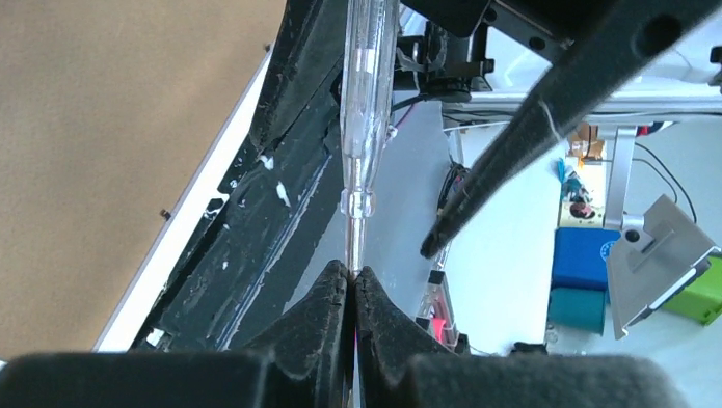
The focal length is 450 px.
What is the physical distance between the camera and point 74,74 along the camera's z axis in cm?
20.9

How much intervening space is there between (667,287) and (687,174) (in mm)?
2745

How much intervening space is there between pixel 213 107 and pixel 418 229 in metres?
0.536

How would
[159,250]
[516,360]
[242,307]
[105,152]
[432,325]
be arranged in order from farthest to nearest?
[432,325] > [242,307] > [159,250] > [105,152] > [516,360]

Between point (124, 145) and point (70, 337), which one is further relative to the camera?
point (124, 145)

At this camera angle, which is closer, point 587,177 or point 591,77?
point 591,77

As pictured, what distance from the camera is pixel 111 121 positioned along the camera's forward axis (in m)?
0.228

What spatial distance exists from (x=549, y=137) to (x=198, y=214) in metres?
0.228

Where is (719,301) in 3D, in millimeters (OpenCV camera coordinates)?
(1875, 511, 2326)

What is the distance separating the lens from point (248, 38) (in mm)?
319

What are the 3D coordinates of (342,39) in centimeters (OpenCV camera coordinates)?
(-0.6, -5.3, 14.5)

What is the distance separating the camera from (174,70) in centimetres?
26.2

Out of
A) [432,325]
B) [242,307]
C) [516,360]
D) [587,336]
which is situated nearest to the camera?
[516,360]

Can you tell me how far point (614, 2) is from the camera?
0.102 metres

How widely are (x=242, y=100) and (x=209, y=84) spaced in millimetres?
31

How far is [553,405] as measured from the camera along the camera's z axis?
0.031m

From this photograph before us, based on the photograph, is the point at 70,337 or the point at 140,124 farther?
the point at 140,124

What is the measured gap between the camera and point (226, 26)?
298 mm

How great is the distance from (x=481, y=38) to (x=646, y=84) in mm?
400

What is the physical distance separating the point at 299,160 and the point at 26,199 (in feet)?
0.837

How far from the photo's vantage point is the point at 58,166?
206mm

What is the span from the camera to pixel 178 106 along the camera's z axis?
267 mm

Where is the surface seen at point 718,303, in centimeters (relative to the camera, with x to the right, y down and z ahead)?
(187.6, 52.3, 233.3)
